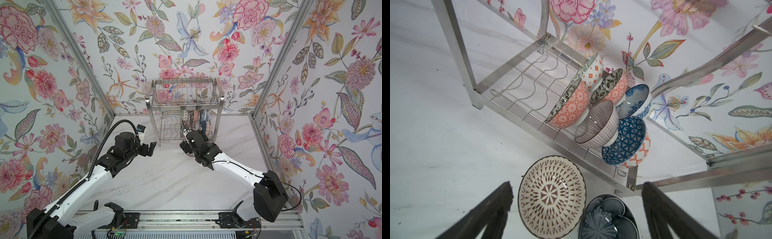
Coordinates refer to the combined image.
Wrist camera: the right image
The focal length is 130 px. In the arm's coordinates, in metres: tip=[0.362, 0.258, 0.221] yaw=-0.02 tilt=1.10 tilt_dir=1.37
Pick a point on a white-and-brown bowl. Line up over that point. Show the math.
White-and-brown bowl: pixel (552, 196)
Where the gripper would land: (539, 203)
Error right in the image ~ 0.025 m
Error up in the image ~ 0.010 m
Image right, in the arm's axes = (cos(yaw), sin(yaw)) = (cos(-0.02), sin(-0.02)) = (1.000, -0.020)
Image up, in the arm's axes = (-sin(yaw), cos(yaw)) = (0.020, 1.000)
Move = error right * image right + error up * image up = 0.025 * (1.000, -0.020) + 0.010 * (0.020, 1.000) = (0.025, 0.009) m
Goal = tip + move = (0.362, 0.258) + (0.025, 0.009) = (0.387, 0.267) m
Length of the move = sqrt(0.025**2 + 0.009**2) = 0.027 m
Lined up to begin with (within 0.02 m)? 0.027 >= 0.02, so no
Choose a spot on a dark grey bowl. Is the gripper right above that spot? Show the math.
Dark grey bowl: pixel (609, 219)
Where the gripper would land: (539, 203)
Error right in the image ~ 0.141 m
Error up in the image ~ -0.024 m
Image right, in the arm's axes = (cos(yaw), sin(yaw)) = (cos(-0.02), sin(-0.02)) = (1.000, -0.020)
Image up, in the arm's axes = (-sin(yaw), cos(yaw)) = (0.020, 1.000)
Move = error right * image right + error up * image up = 0.141 * (1.000, -0.020) + (-0.024) * (0.020, 1.000) = (0.141, -0.027) m
Goal = tip + move = (0.362, 0.258) + (0.141, -0.027) = (0.503, 0.231) m
Length of the move = sqrt(0.141**2 + (-0.027)**2) = 0.144 m
Lined up (within 0.02 m)? 0.144 >= 0.02, so no
